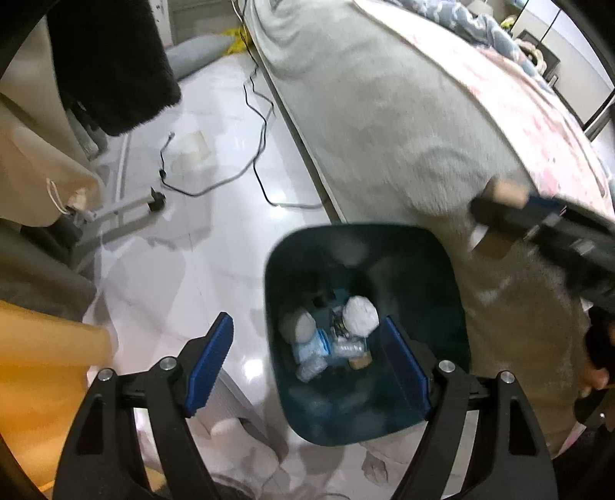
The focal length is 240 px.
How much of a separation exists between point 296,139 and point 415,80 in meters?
0.49

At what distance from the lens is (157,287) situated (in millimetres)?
456

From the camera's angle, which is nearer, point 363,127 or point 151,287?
point 363,127

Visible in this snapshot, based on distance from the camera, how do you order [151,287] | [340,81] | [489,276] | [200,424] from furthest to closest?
[151,287], [200,424], [340,81], [489,276]

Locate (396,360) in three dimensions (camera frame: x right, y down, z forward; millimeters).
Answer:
(39, 46, 90)

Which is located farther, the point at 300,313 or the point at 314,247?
the point at 300,313

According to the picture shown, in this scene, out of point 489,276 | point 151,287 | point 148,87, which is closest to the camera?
point 489,276

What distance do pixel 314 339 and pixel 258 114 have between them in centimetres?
69.4

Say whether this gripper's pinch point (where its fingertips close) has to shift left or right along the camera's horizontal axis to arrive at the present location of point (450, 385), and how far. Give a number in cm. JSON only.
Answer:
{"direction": "right", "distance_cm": 4.7}

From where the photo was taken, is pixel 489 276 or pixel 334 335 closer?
pixel 489 276

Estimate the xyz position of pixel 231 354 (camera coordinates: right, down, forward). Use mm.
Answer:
(-154, 206, 445)

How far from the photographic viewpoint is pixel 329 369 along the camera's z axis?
44.1cm

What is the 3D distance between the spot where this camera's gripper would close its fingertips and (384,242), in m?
0.17

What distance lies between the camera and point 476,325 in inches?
7.67

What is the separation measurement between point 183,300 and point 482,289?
0.52m

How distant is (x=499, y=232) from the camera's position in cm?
9.1

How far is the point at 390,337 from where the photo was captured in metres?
0.10

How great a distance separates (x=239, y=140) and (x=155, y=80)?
41.6 centimetres

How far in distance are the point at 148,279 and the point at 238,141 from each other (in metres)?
0.46

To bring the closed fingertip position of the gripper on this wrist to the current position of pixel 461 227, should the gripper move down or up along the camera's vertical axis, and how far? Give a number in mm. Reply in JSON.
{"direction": "up", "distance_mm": 62}

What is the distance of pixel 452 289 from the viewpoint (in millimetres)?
233

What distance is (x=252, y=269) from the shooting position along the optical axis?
1.666 ft

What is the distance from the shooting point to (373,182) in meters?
0.31

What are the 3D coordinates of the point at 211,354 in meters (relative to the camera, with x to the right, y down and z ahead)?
(-0.037, 0.039, 0.082)

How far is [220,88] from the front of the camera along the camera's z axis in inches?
28.18

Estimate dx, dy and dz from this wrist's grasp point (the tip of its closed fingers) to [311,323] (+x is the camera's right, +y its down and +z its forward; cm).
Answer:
(1.3, 9.7, 31.5)

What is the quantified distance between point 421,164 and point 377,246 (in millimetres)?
110
